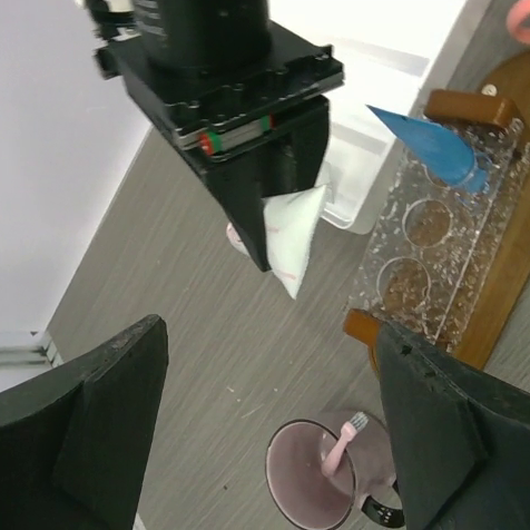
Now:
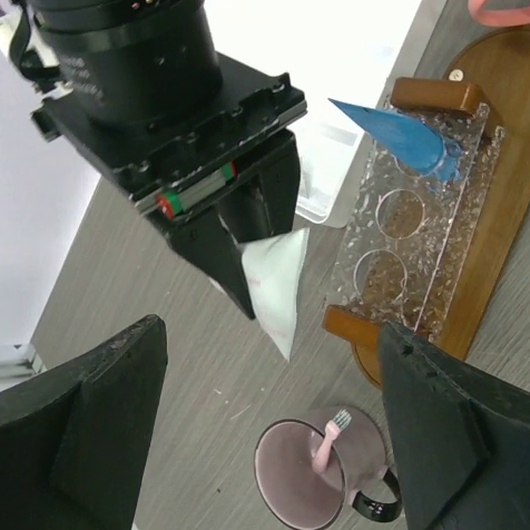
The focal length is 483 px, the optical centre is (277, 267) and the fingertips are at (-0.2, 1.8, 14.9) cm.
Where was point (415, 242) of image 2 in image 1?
[441, 251]
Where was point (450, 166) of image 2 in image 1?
[480, 179]
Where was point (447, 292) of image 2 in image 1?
[468, 303]
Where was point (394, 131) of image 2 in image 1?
[428, 140]
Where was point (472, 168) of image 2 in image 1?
[502, 182]
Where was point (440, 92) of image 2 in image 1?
[474, 106]
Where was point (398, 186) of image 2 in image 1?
[426, 195]
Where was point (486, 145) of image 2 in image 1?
[515, 160]
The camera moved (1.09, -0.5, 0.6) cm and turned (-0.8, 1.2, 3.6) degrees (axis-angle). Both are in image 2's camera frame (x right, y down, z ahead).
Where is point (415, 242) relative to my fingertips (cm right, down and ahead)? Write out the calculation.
In image 1: (441, 251)
Lens distortion: small
With the camera's turn undone = (441, 251) rotated by (0.8, -1.2, -3.6) degrees = (428, 234)
Parallax in x = 428 - 415 = 13 px
Pixels from centre = 428 - 277 = 151 px
Depth = (focal length · move right - pixels from centre · move ahead) / parallax = (483 · 1.09 - 151 · 0.6) / 13 = (526.47 - 90.6) / 13 = 435.87 / 13 = 33.5 cm
Right of the camera = (x - centre x) · depth / focal length = (415 - 277) · 33.5 / 483 = 9.6 cm
Down from the camera = (y - centre y) · depth / focal length = (242 - 267) · 33.5 / 483 = -1.7 cm
From the fingertips = (right, down, depth) - fingertips = (9.6, -1.7, 33.5) - (-0.2, 1.8, 14.9) = (9.8, -3.5, 18.6) cm
Between the fingers? no
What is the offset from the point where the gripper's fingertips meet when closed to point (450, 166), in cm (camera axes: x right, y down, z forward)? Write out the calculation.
In image 1: (480, 179)
Lens distortion: small
With the camera's turn undone = (480, 179) rotated by (0.8, -1.2, -3.6) degrees = (463, 161)
Parallax in x = 463 - 450 = 13 px
Pixels from centre = 463 - 277 = 186 px
Depth = (focal length · move right - pixels from centre · move ahead) / parallax = (483 · 1.09 - 186 · 0.6) / 13 = (526.47 - 111.6) / 13 = 414.87 / 13 = 31.9 cm
Right of the camera = (x - centre x) · depth / focal length = (450 - 277) · 31.9 / 483 = 11.4 cm
Down from the camera = (y - centre y) · depth / focal length = (166 - 267) · 31.9 / 483 = -6.7 cm
From the fingertips = (right, down, depth) - fingertips = (11.4, -6.7, 31.9) - (-0.2, 1.8, 14.9) = (11.6, -8.5, 17.0) cm
Between the fingers? no
